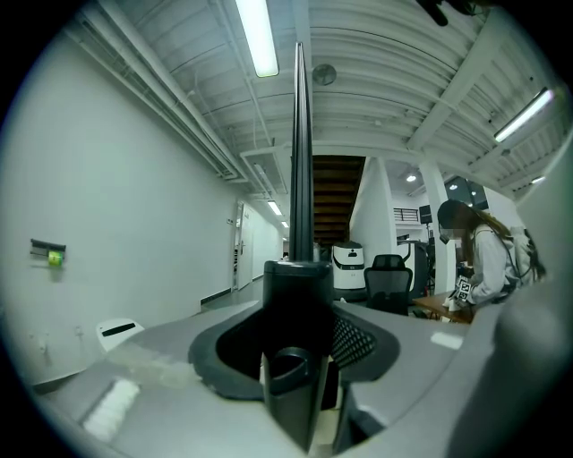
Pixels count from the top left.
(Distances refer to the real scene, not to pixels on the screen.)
Q1. I want to know how far the spot at (336, 176) is from the spot at (261, 173). No need to be exact. Tell me briefly.
A1. 132 cm or so.

Q2. Looking from the camera, how much further away is the spot at (322, 210) than the spot at (336, 176)? No need to be exact. Tell me briefly.
A2. by 55 cm

Q3. Can you see whether the spot at (220, 271) or the spot at (237, 131) is farther from the camera? Answer in a sentence.
A3. The more distant is the spot at (220, 271).

